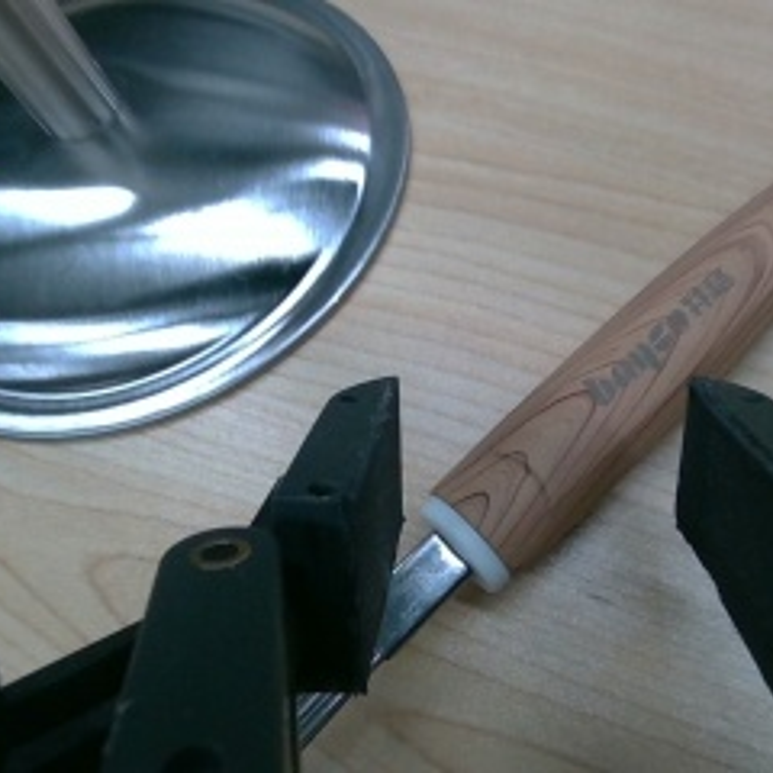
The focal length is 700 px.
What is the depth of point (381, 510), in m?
0.09
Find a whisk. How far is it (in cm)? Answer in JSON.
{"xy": [655, 378], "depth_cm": 13.0}
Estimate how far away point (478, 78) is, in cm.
18.4
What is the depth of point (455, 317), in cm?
15.5
